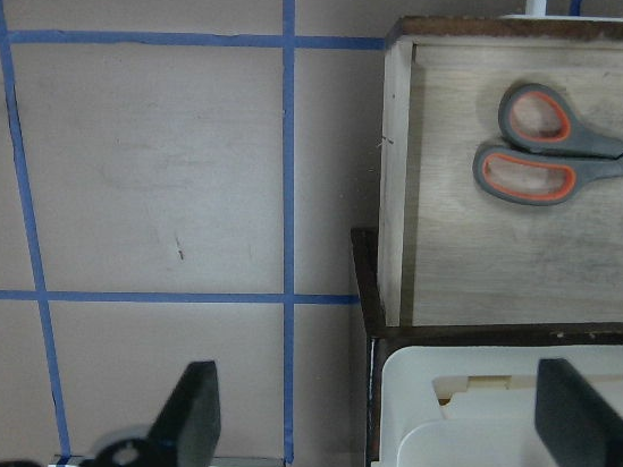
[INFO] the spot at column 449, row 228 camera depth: 361 mm
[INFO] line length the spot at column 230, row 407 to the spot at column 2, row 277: 256 mm
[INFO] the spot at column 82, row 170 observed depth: 488 mm
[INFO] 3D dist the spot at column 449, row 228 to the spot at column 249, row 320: 245 mm
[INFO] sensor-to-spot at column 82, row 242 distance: 509 mm
